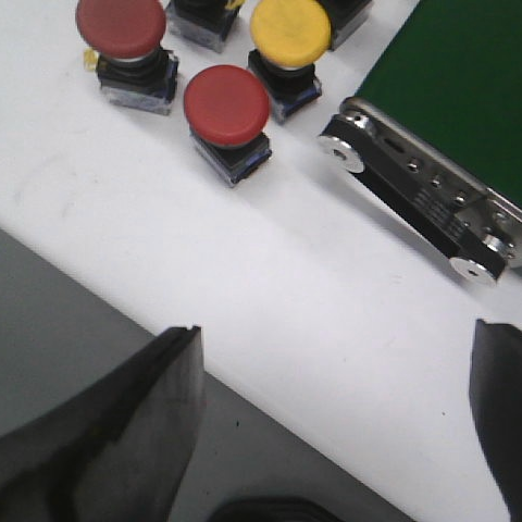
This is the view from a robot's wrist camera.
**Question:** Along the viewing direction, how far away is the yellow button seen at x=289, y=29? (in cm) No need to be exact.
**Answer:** around 26 centimetres

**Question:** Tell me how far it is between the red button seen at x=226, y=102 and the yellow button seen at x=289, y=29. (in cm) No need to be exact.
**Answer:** around 5 centimetres

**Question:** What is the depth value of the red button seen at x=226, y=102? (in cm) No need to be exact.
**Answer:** around 24 centimetres

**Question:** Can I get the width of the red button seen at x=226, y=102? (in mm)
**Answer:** around 38 millimetres

